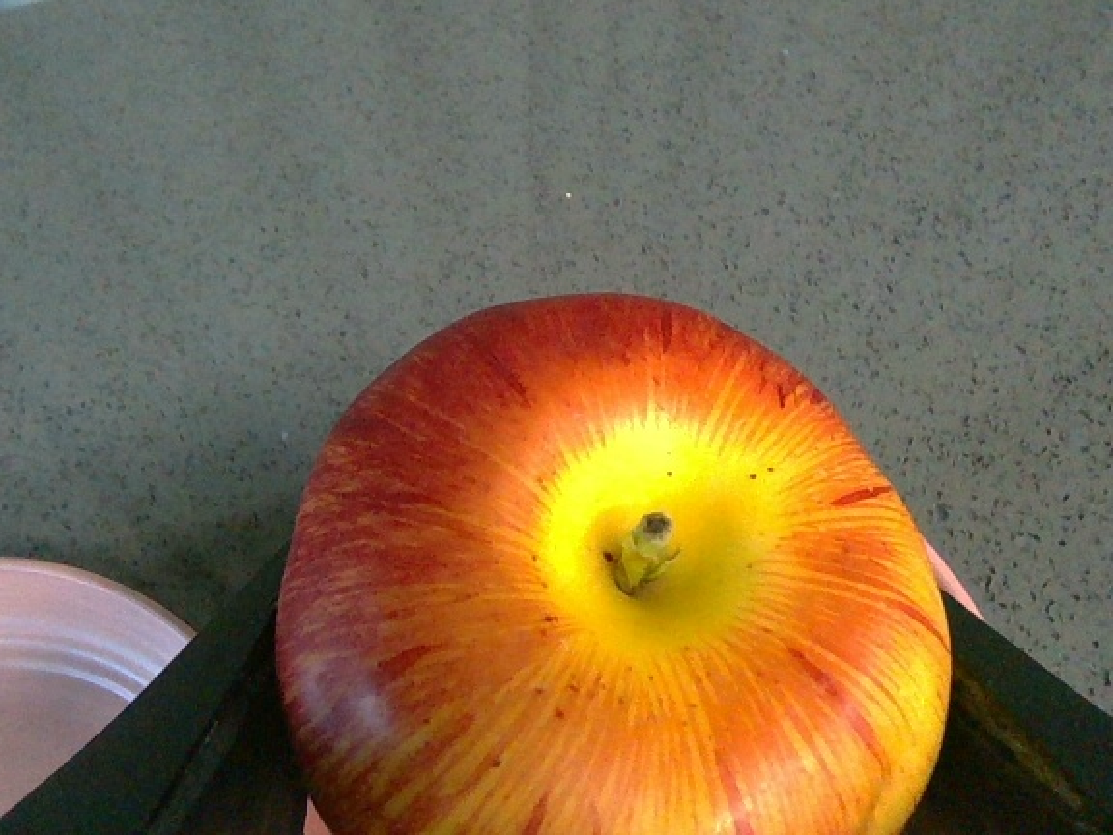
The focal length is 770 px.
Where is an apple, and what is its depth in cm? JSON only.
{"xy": [607, 588], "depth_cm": 6.9}
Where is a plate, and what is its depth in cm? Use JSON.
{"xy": [12, 660], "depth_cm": 19.0}
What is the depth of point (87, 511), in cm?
23.1
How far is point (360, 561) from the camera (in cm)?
6.8
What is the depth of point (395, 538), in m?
0.07
